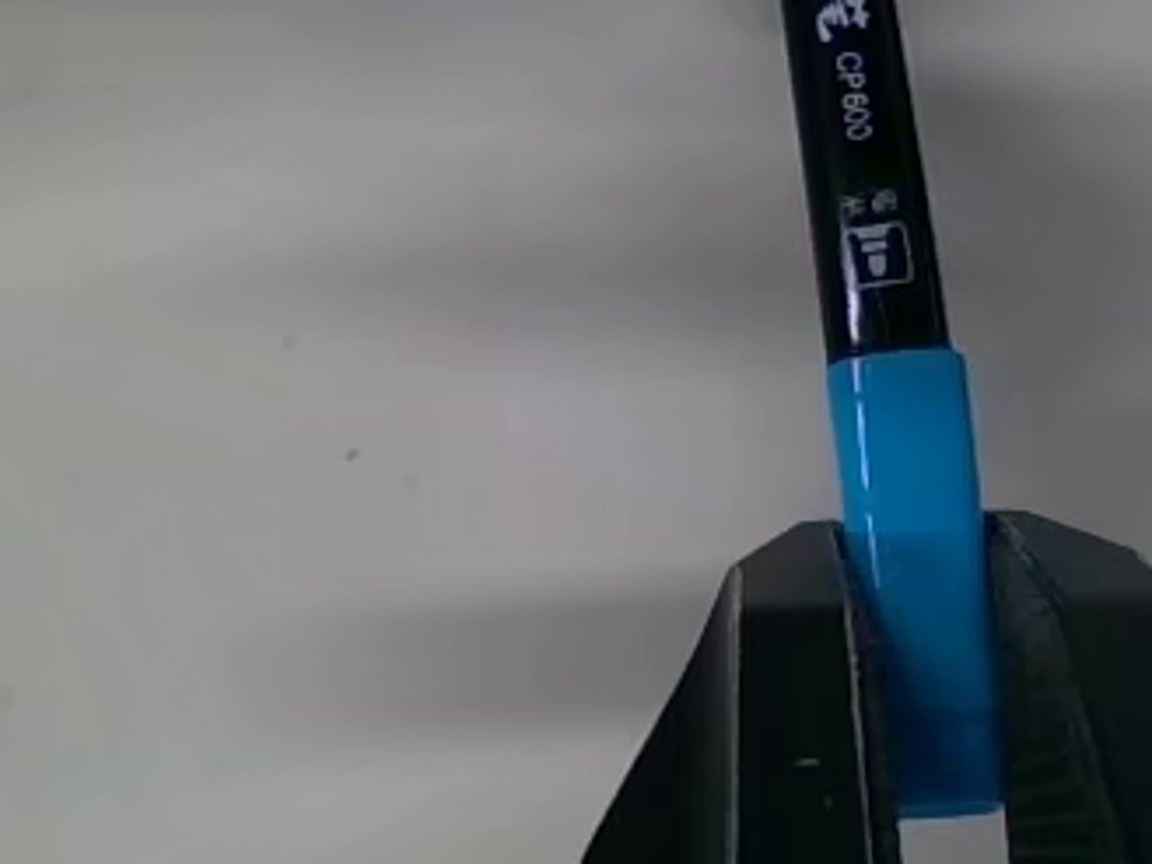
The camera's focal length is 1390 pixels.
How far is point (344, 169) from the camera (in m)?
0.162
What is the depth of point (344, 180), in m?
0.161
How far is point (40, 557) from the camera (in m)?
0.142
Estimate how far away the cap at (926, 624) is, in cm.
9.6
